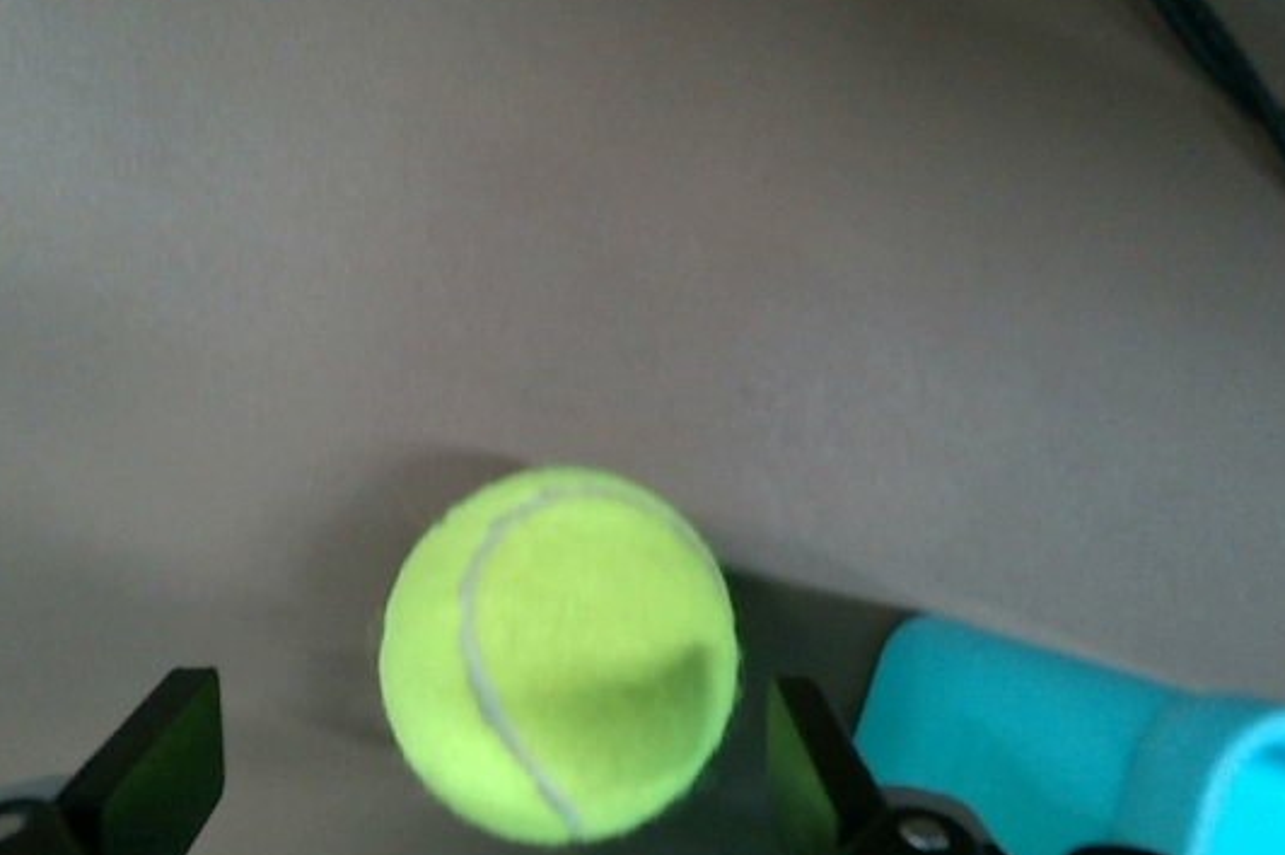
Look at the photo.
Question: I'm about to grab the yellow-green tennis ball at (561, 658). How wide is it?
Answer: Approximately 0.06m.

